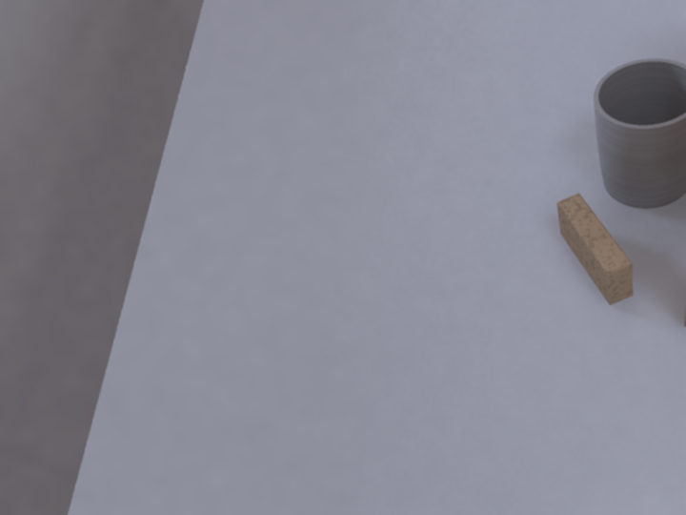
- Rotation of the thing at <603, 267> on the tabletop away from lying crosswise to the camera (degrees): 73
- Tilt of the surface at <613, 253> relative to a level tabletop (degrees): 0
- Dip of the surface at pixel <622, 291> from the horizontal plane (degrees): 90
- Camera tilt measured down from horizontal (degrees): 48
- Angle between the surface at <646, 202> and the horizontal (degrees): 85
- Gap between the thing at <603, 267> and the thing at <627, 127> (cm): 2.2
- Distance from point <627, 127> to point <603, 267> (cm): 6.7
